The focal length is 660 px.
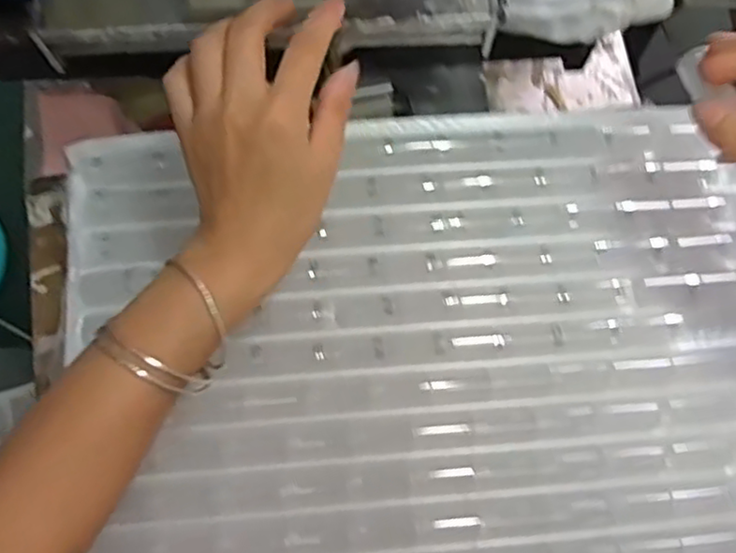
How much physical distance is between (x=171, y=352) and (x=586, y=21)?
324 millimetres

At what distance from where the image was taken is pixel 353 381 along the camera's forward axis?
39.6 centimetres

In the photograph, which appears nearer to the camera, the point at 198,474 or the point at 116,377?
the point at 116,377

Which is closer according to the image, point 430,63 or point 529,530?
point 529,530

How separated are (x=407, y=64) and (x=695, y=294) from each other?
26.0 centimetres

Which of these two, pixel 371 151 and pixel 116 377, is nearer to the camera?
pixel 116 377

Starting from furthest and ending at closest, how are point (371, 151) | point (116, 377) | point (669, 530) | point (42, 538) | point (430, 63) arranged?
point (430, 63) → point (371, 151) → point (669, 530) → point (116, 377) → point (42, 538)

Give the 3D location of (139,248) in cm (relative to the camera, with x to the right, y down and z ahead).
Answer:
(-14.3, -1.6, 41.7)

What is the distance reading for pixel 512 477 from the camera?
1.256 feet

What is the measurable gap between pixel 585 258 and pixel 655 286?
1.96 inches

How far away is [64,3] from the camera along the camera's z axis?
0.379m

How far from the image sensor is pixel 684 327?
1.372ft

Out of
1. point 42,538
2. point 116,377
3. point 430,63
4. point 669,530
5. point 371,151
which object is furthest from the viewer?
point 430,63

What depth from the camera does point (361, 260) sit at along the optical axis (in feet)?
1.377

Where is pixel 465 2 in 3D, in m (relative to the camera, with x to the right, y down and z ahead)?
(0.056, -0.155, 0.384)

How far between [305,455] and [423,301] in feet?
0.392

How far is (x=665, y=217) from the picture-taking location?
44.0 centimetres

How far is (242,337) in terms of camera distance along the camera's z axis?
0.402m

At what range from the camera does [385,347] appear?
1.317ft

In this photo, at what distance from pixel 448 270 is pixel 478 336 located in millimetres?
47

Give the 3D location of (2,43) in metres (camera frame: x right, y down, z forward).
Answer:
(-0.243, -0.153, 0.457)

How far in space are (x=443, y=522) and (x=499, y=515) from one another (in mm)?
34

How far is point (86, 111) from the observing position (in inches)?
22.21
